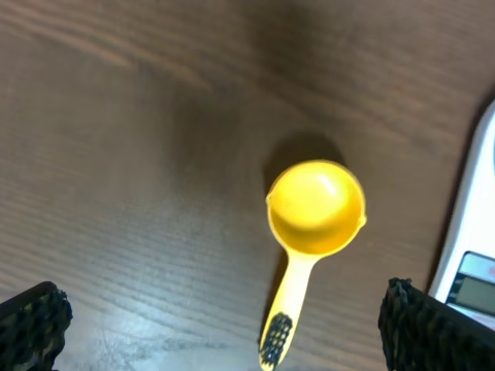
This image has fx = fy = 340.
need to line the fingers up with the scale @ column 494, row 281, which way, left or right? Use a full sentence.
In this image, the scale @ column 494, row 281 sits on the gripper's right.

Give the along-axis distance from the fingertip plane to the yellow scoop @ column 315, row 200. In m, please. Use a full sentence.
Only counting the approach direction, the yellow scoop @ column 315, row 200 is forward of the fingertip plane by 0.148 m.

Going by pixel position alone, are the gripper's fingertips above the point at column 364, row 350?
Yes.

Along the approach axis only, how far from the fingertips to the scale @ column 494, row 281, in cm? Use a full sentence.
The approach-axis offset between the TCP and the scale @ column 494, row 281 is 11.3 cm.

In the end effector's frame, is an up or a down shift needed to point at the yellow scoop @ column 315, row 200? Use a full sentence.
In the gripper's own frame, the vertical direction toward the yellow scoop @ column 315, row 200 is down.

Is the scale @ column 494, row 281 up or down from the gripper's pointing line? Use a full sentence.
For pointing at the scale @ column 494, row 281, the required vertical shift in the end effector's frame is down.

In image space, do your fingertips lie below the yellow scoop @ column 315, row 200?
Yes.

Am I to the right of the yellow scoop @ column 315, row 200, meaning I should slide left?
No

